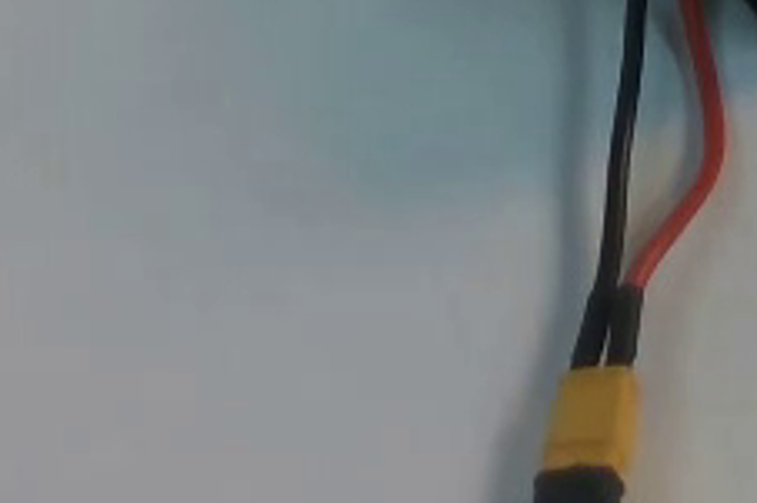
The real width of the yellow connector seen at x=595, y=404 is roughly 1.0 centimetres.
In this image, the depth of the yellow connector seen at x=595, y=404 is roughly 25.1 centimetres.
